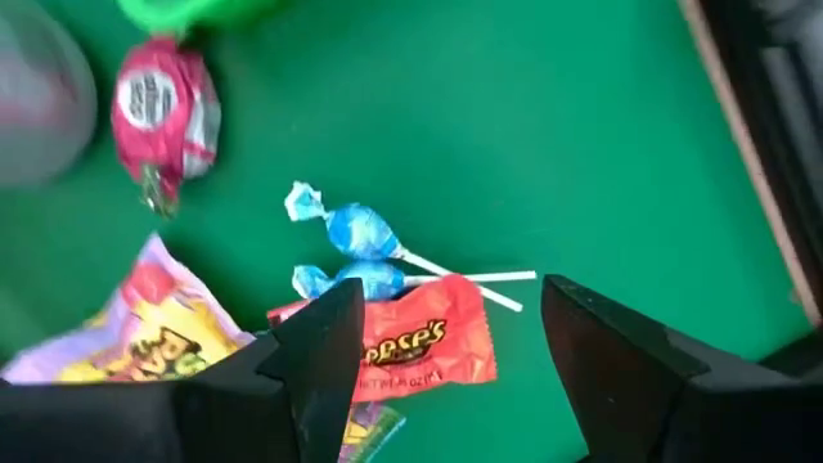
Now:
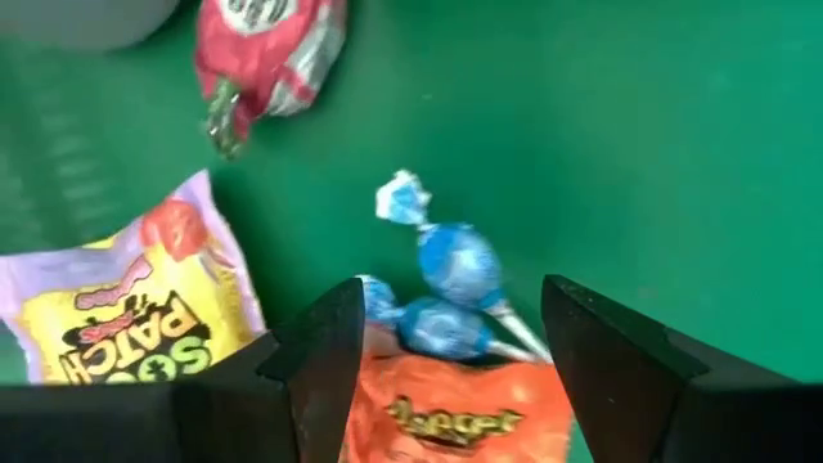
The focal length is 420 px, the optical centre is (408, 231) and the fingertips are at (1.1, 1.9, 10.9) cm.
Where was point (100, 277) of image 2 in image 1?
[104, 341]
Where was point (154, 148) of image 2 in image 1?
[111, 233]
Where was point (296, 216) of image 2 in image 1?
[235, 243]
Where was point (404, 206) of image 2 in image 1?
[306, 206]
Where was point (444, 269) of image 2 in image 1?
[347, 237]
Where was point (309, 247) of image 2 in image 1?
[253, 262]
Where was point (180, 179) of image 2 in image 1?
[139, 247]
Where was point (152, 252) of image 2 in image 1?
[137, 307]
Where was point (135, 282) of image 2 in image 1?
[132, 334]
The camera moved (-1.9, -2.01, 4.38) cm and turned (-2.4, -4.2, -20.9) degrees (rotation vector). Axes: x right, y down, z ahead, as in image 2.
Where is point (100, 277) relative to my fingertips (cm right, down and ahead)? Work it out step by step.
Match in image 1: (104, 341)
Lens distortion: small
Corrected for the turn = (104, 341) rotated by (2.4, 4.2, 20.9) degrees = (135, 214)
Shift in y = 214 - 277 = -63 px
Pixels from centre = 214 - 231 = -17 px
Depth = (focal length · move down - pixels from centre · move ahead) / shift = (420 · (-2.01) - (-17) · 4.38) / (-63) = (-844.2 - (-74.46)) / (-63) = -769.74 / (-63) = 12.2 cm
Right of the camera ≈ -9.1 cm
Down from the camera ≈ 1.3 cm
From the fingertips = (right, down, depth) - fingertips = (-9.1, 1.3, 12.2) - (1.1, 1.9, 10.9) = (-10.2, -0.6, 1.3) cm
Between the fingers? no
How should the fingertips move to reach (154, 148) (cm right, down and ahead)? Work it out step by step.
Match in image 1: (111, 233)
Lens distortion: small
Corrected for the turn = (111, 233) rotated by (2.4, 4.2, 20.9) degrees = (174, 120)
Shift in y = 120 - 148 = -28 px
Pixels from centre = 120 - 231 = -111 px
Depth = (focal length · move down - pixels from centre · move ahead) / shift = (420 · (-2.01) - (-111) · 4.38) / (-28) = (-844.2 - (-486.18)) / (-28) = -358.02 / (-28) = 12.8 cm
Right of the camera = (x - centre x) · depth / focal length = (154 - 408) · 12.8 / 420 = -7.7 cm
Down from the camera = (y - centre y) · depth / focal length = (148 - 231) · 12.8 / 420 = -2.5 cm
From the fingertips = (right, down, depth) - fingertips = (-7.7, -2.5, 12.8) - (1.1, 1.9, 10.9) = (-8.8, -4.4, 1.9) cm
Between the fingers? no
